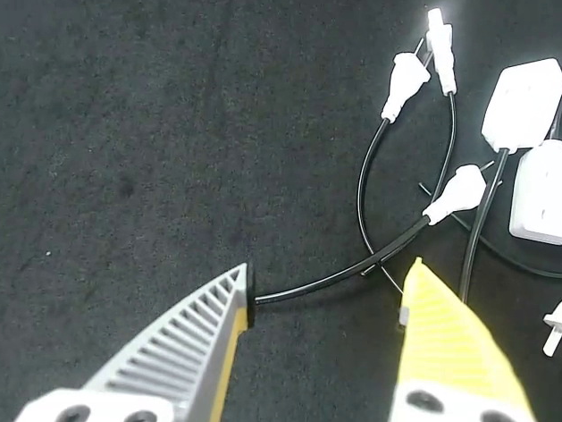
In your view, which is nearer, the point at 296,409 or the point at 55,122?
the point at 296,409

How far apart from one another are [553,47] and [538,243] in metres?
0.126

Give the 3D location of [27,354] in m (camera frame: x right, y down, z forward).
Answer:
(-0.133, 0.075, 0.211)

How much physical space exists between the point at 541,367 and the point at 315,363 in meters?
0.117

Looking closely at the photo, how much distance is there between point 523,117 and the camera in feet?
0.734

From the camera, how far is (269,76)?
247 millimetres

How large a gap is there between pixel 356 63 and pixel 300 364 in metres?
0.177

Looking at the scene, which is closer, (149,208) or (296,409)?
(296,409)

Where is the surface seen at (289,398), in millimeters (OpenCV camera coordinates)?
(4, 94, 207)

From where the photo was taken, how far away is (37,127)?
0.238m

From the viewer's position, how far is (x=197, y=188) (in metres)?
0.231

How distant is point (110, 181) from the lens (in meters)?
0.231

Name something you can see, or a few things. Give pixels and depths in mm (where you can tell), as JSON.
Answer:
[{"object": "plug", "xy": [460, 188], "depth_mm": 220}, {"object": "black cord", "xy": [335, 276]}]

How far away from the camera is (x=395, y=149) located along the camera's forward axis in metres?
0.238

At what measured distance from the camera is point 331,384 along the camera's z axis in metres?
0.209

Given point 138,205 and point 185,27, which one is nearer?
point 138,205

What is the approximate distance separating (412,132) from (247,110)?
0.098m

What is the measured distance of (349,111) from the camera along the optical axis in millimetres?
242
